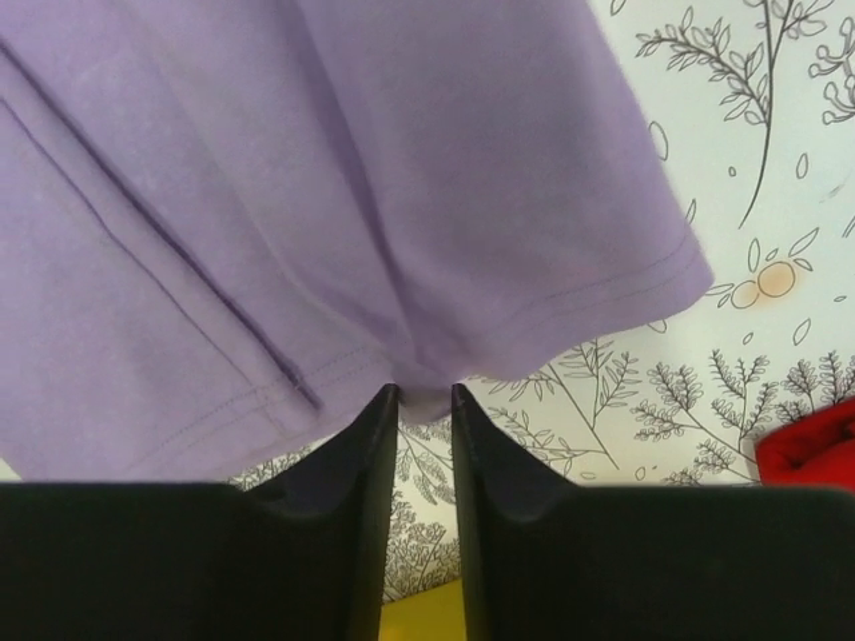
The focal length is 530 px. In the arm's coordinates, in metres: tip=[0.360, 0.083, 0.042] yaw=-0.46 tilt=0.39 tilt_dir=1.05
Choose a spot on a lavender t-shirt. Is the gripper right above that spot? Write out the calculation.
Lavender t-shirt: at (281, 207)
Where the gripper would land: (422, 340)
Error right in the picture ≈ -0.041 m
Error up in the picture ≈ 0.046 m
Picture right, in the arm's axes = (cos(yaw), sin(yaw)) = (cos(-0.46), sin(-0.46)) = (0.896, -0.444)
Picture up, in the arm's axes = (-sin(yaw), cos(yaw)) = (0.444, 0.896)
Move = error right × picture right + error up × picture up = -0.041 × (0.896, -0.444) + 0.046 × (0.444, 0.896) = (-0.016, 0.059) m
Goal = tip + move = (0.360, 0.083) + (-0.016, 0.059) = (0.344, 0.142) m
Distance to move = √((-0.016)² + 0.059²) = 0.061 m
Lined up (within 0.02 m)? 0.061 ≥ 0.02, so no
